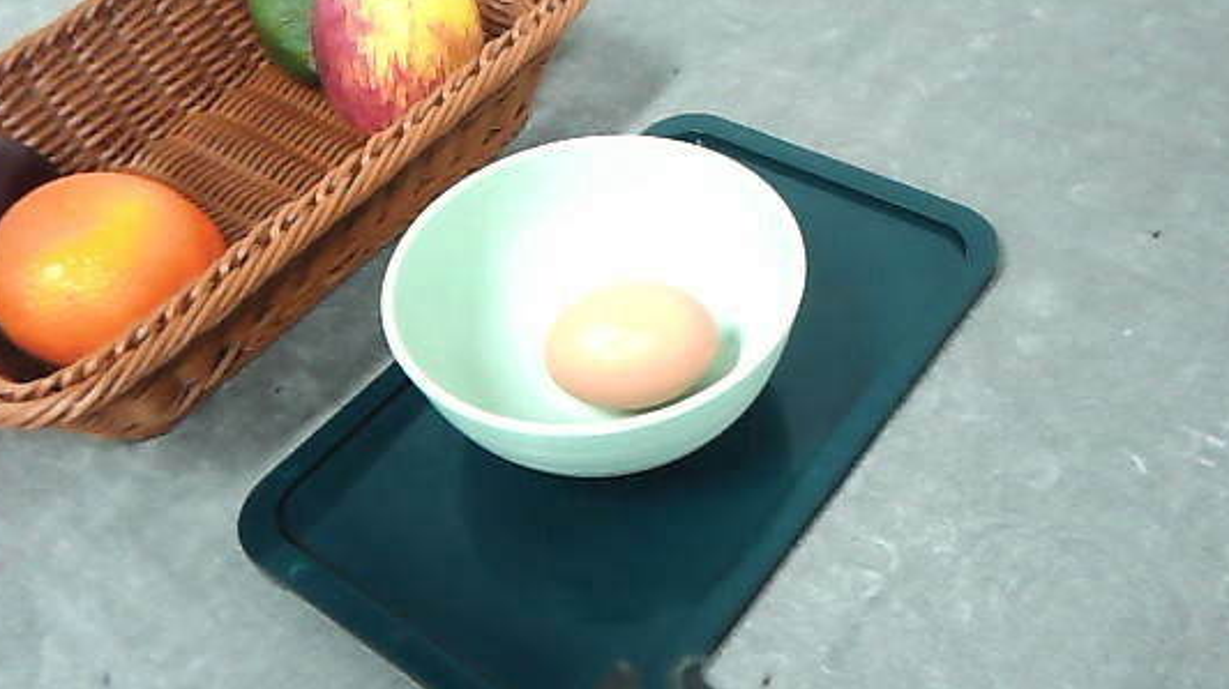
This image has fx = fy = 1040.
Q: To pick up the pale mint-green bowl, how wide is it across?
A. 12.7 cm B. 7.5 cm
A: A.
Q: Can you estimate how far the brown woven basket at (x=111, y=392) is from the tan egg at (x=630, y=344)?
A. 3.9 cm B. 32.8 cm C. 16.1 cm D. 7.9 cm
A: C.
Q: Please tell me whether the tan egg or the dark navy tray is farther from the camera.
A. the tan egg B. the dark navy tray
A: B.
Q: How far does the camera sit from the pale mint-green bowl?
A. 88.3 cm B. 22.7 cm C. 56.1 cm D. 35.7 cm
A: D.
